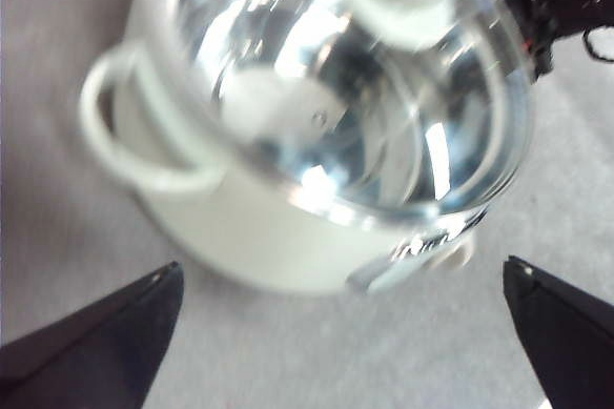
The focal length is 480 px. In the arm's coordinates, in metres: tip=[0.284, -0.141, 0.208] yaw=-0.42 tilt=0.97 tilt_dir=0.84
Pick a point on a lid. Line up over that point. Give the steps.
Lid: at (353, 59)
Spot straight below the gripper: (211, 380)
Error right in the picture: about 0.072 m
Error up in the picture: about 0.241 m
Picture right, in the arm's axes = (cos(yaw), sin(yaw)) = (cos(-0.42), sin(-0.42)) = (0.913, -0.408)
Picture up, in the arm's axes = (-sin(yaw), cos(yaw)) = (0.408, 0.913)
Move = error right * picture right + error up * picture up = 0.072 * (0.913, -0.408) + 0.241 * (0.408, 0.913) = (0.164, 0.191) m
Goal = tip + move = (0.284, -0.141) + (0.164, 0.191) = (0.448, 0.050) m
Distance to move = sqrt(0.164^2 + 0.191^2) = 0.252 m
Lined up already (within 0.02 m)? 0.252 >= 0.02, so no
